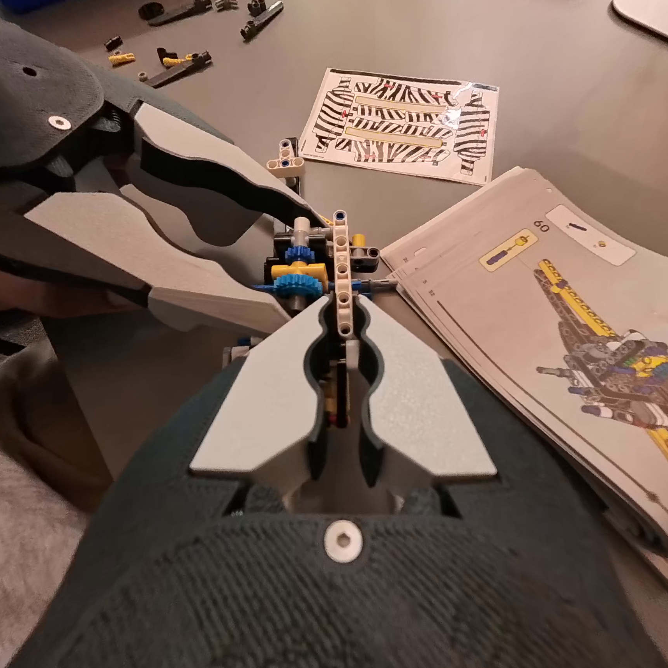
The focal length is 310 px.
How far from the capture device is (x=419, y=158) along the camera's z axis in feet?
0.743

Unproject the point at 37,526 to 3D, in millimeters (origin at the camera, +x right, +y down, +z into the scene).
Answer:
(-135, 87, 152)

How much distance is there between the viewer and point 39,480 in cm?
19.3

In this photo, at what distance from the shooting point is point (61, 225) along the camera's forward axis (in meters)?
0.103

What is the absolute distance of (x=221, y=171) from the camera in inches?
5.79

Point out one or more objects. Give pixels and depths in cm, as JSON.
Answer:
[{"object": "white beam", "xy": [341, 270], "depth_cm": 15.1}, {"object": "zebra sticker sheet", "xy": [400, 128], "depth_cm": 23.7}, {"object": "gears", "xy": [298, 287], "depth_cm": 13.5}]

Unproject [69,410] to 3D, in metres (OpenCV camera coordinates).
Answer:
(-0.183, 0.052, 0.226)

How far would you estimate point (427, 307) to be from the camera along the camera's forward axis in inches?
7.32

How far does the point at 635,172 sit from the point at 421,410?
10.53 inches

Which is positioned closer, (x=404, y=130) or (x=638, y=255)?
(x=638, y=255)

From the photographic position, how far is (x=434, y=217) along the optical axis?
0.209m

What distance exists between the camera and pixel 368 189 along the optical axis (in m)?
0.221

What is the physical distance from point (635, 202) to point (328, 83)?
0.249 m

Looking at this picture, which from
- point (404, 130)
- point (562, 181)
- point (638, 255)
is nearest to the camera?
point (638, 255)

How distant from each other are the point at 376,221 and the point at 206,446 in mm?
184

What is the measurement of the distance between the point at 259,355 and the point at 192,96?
0.283 metres

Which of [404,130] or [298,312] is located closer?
[298,312]

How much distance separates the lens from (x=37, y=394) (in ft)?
0.763
